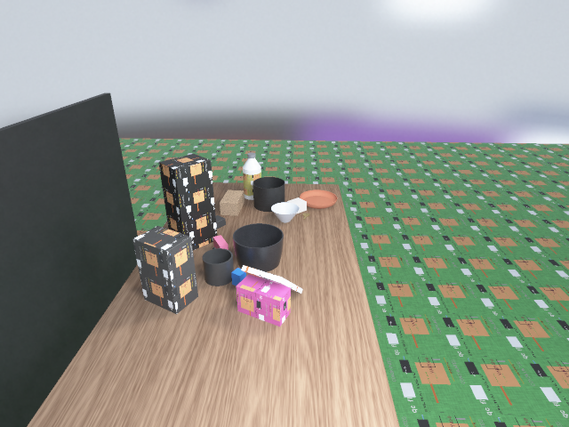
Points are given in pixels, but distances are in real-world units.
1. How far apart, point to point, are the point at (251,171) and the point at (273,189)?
Approx. 13.5cm
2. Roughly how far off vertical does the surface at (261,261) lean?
Approx. 7 degrees
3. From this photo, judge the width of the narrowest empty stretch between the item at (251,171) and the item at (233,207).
Approx. 3.3cm
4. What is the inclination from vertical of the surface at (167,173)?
Approx. 0 degrees
